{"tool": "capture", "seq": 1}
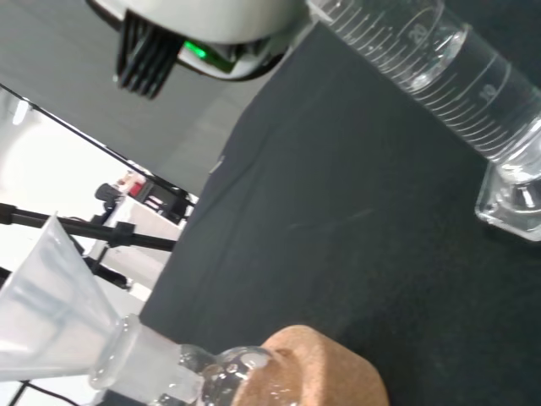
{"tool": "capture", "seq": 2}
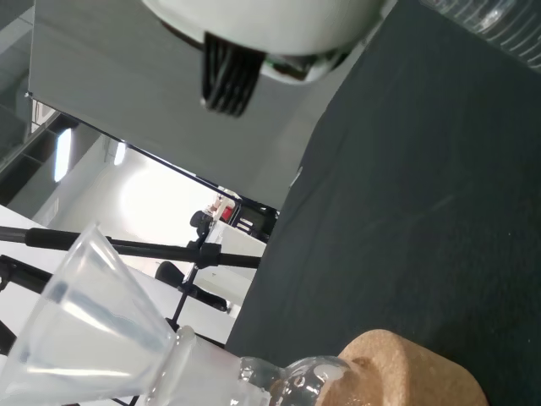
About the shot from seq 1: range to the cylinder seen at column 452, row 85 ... 16 centimeters
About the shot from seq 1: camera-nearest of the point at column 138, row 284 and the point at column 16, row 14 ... The point at column 16, row 14
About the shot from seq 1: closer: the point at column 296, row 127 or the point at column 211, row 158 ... The point at column 296, row 127
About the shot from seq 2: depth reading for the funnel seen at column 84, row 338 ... 14 centimeters
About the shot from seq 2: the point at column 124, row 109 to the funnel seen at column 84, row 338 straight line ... 199 centimeters
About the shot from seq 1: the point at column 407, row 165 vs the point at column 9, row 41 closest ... The point at column 407, row 165
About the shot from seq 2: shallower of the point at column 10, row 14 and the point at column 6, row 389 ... The point at column 6, row 389
